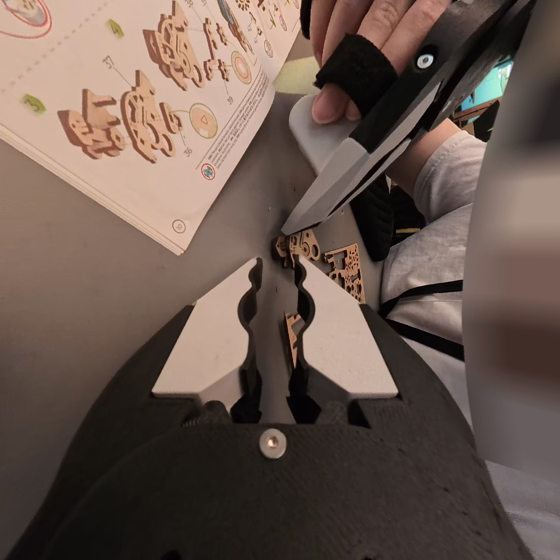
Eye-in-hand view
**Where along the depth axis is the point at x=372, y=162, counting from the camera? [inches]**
~5.0 in.

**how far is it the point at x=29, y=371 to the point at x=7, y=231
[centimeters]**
~4.3 cm.

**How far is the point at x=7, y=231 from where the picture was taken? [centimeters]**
~7.0 cm.

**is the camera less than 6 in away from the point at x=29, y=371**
Yes.

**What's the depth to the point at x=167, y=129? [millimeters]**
~105 mm.

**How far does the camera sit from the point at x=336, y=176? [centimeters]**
~12.6 cm.

